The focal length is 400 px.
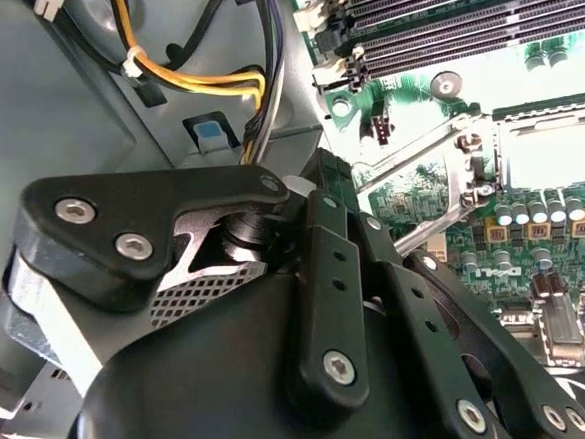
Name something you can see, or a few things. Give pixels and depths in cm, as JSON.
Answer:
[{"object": "socket", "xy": [558, 146], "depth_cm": 15.5}]

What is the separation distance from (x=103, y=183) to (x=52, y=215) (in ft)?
0.051

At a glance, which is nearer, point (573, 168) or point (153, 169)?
point (573, 168)

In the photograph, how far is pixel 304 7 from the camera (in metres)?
0.146

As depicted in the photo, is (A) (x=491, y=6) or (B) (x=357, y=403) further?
(A) (x=491, y=6)

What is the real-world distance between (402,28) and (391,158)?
6.1cm

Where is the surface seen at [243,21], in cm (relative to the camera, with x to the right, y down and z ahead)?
(-2.1, -8.5, 16.9)

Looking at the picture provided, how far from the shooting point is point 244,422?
0.058 m

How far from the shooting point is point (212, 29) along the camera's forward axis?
0.570 feet

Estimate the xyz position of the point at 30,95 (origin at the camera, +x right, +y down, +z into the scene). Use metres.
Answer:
(-0.108, -0.051, 0.163)

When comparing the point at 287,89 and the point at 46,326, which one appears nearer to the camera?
the point at 46,326

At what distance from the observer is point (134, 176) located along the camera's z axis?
0.092 metres

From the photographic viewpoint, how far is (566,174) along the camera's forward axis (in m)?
0.163

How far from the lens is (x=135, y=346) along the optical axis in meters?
0.062

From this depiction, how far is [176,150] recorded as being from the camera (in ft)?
0.750

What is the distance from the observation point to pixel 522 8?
0.417 ft

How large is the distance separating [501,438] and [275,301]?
0.157ft

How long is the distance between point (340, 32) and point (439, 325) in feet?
0.327
